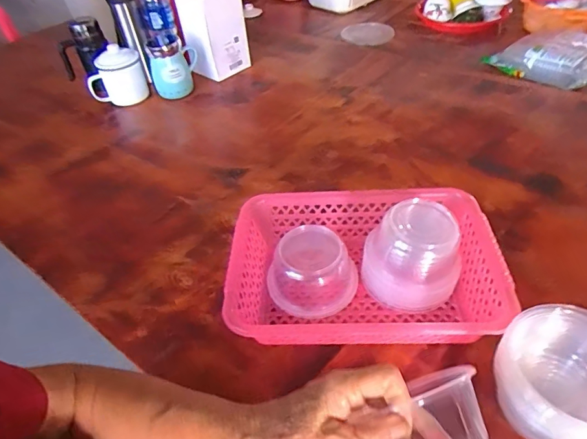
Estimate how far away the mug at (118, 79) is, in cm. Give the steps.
Opposite edges: (86, 82), (147, 82)
True size: about 14.3 cm
Apparent size = 147 - 86 = 61 px
Focal length: about 420 px
Depth = focal length * true size / apparent size = 420 * 14.3 / 61 = 98.5 cm
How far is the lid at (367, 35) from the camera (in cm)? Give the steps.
Opposite edges: (340, 34), (394, 34)
True size: about 15.9 cm
Apparent size = 394 - 340 = 54 px
Depth = focal length * true size / apparent size = 420 * 15.9 / 54 = 123.7 cm
